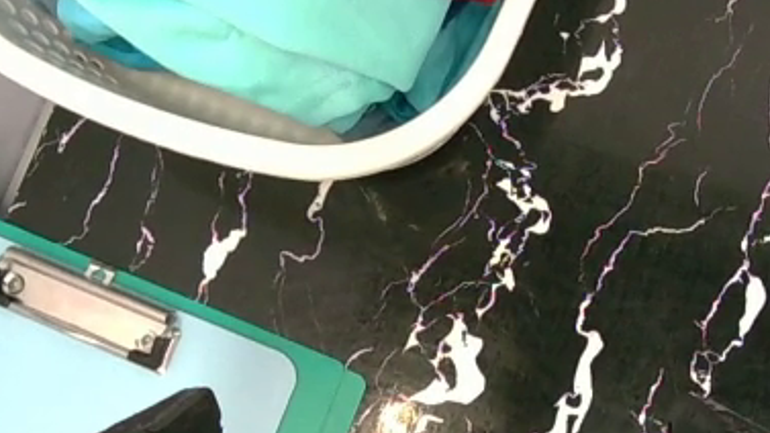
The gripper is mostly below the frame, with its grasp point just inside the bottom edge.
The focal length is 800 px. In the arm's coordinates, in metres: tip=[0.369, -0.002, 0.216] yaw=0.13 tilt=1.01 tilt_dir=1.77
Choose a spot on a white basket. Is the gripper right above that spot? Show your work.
White basket: pixel (162, 109)
Going straight down, the gripper lands at: (499, 423)
Error right in the picture ≈ -0.131 m
Error up in the picture ≈ 0.123 m
Picture right, in the arm's axes = (cos(yaw), sin(yaw)) = (cos(0.13), sin(0.13)) = (0.992, 0.130)
Picture up, in the arm's axes = (-sin(yaw), cos(yaw)) = (-0.130, 0.992)
Move = error right × picture right + error up × picture up = -0.131 × (0.992, 0.130) + 0.123 × (-0.130, 0.992) = (-0.146, 0.105) m
Target = tip + move = (0.369, -0.002) + (-0.146, 0.105) = (0.223, 0.103) m
Length of the move = √((-0.146)² + 0.105²) = 0.180 m
Lined up (within 0.02 m)? 0.180 ≥ 0.02, so no
